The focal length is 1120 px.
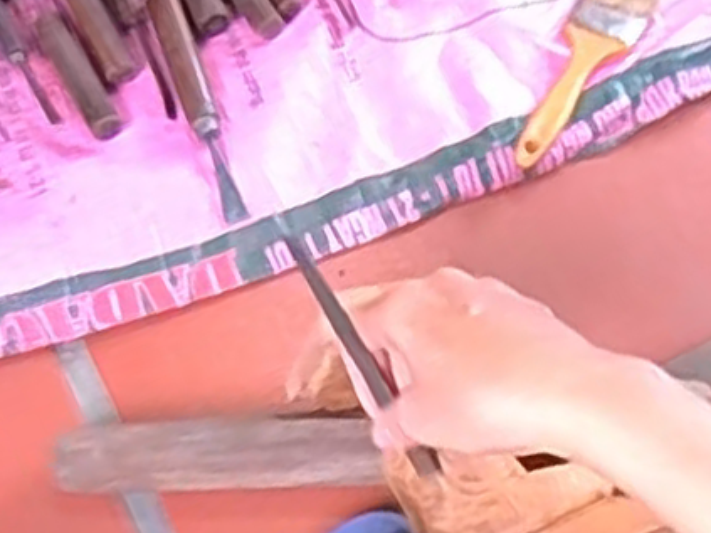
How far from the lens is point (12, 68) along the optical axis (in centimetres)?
71.0

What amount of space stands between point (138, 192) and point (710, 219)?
0.347 metres

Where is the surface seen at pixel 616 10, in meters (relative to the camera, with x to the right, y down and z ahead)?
(0.169, -0.166, 0.743)

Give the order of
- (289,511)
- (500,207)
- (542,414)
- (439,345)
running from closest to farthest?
(542,414) < (439,345) < (289,511) < (500,207)

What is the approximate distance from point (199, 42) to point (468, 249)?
0.220m

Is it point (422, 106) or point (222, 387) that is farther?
point (422, 106)

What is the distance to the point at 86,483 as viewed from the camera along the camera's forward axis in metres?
0.567

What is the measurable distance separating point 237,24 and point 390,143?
133 mm

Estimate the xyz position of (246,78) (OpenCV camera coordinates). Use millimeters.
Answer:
(-70, -120, 716)

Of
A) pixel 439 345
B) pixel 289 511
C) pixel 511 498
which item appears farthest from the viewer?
pixel 289 511

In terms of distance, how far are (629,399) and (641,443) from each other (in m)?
0.018

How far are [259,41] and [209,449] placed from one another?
290 mm

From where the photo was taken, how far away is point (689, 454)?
1.187ft

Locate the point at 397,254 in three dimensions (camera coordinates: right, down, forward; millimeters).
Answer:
(25, -7, 665)

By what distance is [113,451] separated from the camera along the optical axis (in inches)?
22.03

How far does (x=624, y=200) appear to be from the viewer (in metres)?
0.698

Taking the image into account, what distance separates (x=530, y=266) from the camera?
0.695m

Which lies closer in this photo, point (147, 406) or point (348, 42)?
point (147, 406)

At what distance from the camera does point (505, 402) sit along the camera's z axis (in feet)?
1.315

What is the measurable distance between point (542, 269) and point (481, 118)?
0.101 m

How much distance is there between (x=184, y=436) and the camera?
56.7 cm

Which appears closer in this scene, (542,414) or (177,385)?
(542,414)

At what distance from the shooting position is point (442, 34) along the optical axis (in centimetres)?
74.1
